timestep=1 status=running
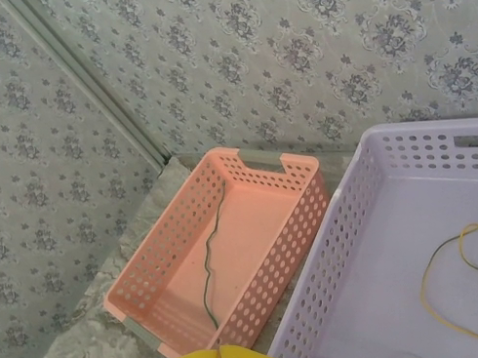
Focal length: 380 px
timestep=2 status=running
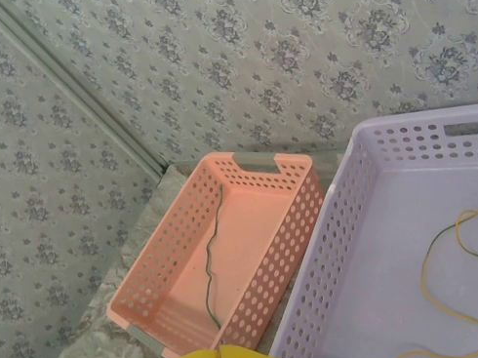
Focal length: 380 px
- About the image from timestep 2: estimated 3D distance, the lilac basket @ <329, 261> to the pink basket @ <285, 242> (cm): 6
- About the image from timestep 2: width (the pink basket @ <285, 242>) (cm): 30
